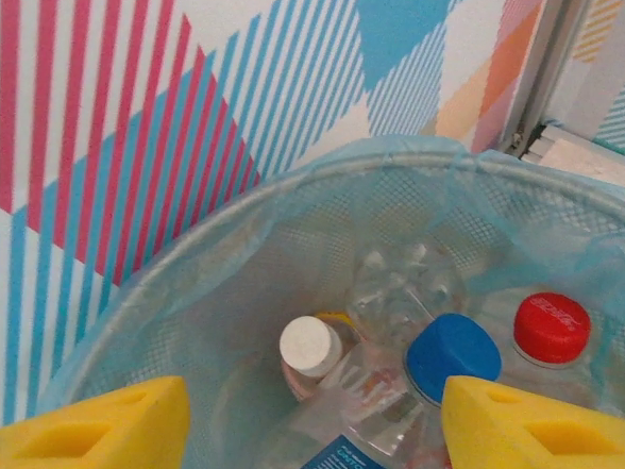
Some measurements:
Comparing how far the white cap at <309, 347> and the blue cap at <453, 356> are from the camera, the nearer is the blue cap.
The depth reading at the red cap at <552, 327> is 18.3 centimetres.
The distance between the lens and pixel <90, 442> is 6.9 centimetres.
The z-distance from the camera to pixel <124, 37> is 13.1 centimetres.
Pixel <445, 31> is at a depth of 28.9 centimetres.
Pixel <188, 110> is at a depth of 16.5 centimetres.
